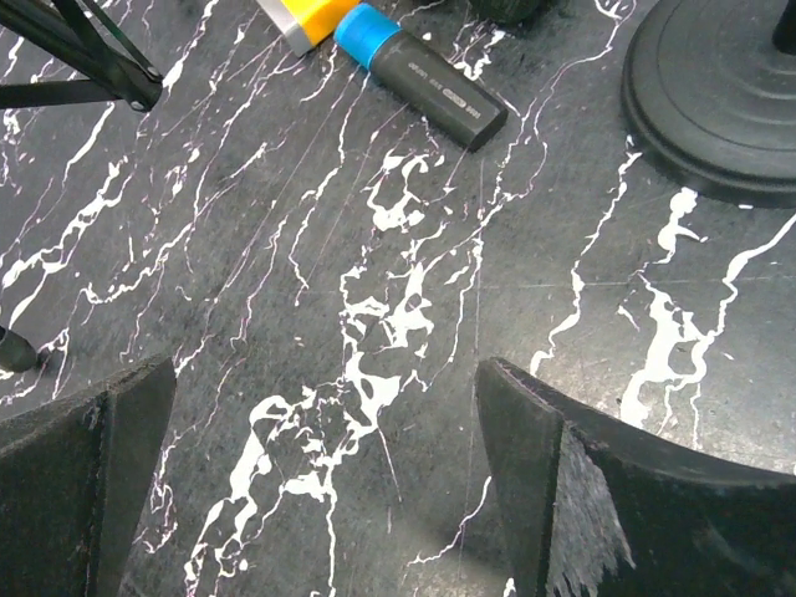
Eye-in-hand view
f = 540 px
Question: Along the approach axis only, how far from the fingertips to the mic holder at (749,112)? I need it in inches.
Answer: 3.8 inches

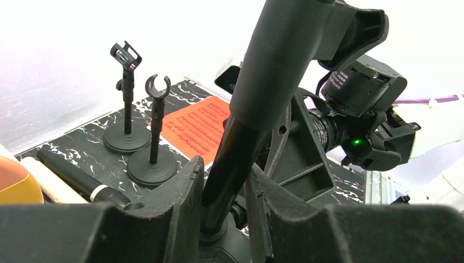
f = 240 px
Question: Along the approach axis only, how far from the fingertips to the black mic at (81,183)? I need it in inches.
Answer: 4.9 inches

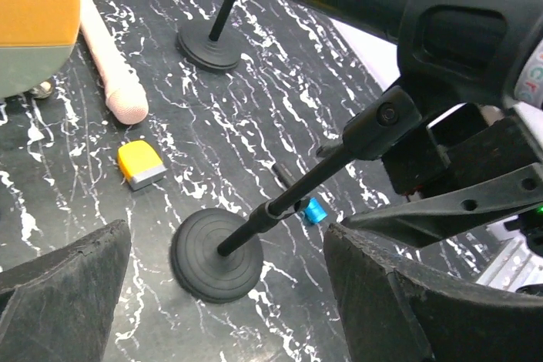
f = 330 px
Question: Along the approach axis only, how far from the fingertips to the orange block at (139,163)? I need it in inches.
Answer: 7.4 inches

